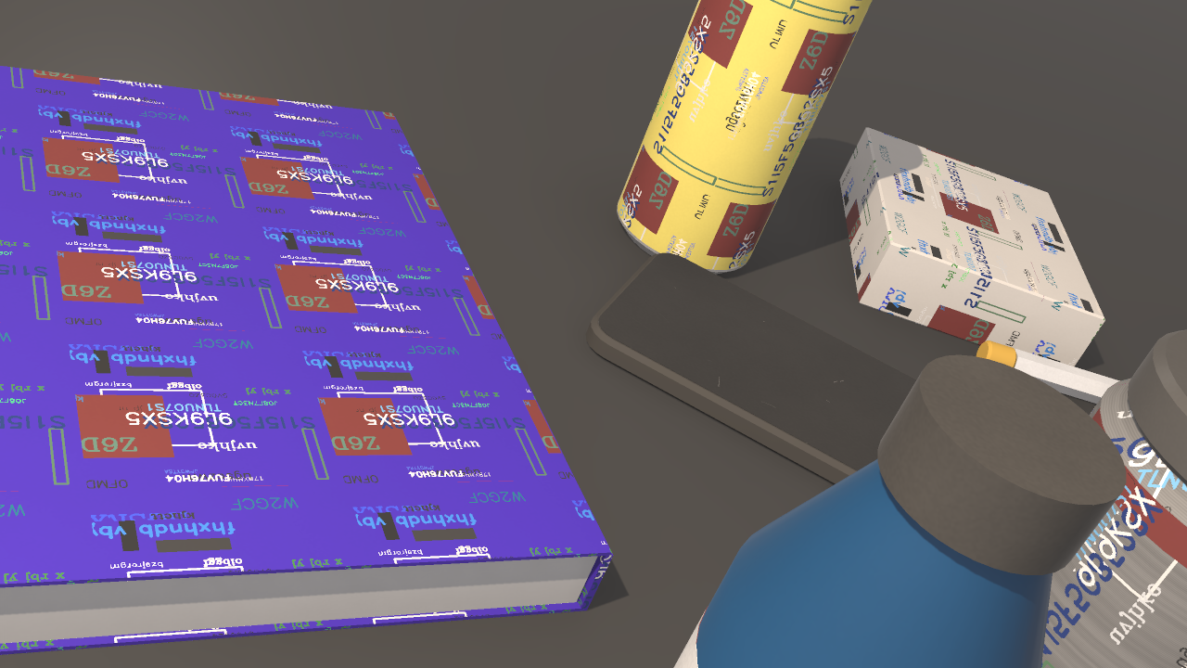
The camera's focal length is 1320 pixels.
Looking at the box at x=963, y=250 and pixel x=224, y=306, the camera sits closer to pixel x=224, y=306.
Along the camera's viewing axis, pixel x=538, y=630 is 31.2 cm out.
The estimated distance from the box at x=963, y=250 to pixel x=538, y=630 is 26.3 cm.
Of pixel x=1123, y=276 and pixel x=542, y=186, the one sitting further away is pixel x=1123, y=276.
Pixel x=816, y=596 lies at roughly 18.4 cm from the camera.
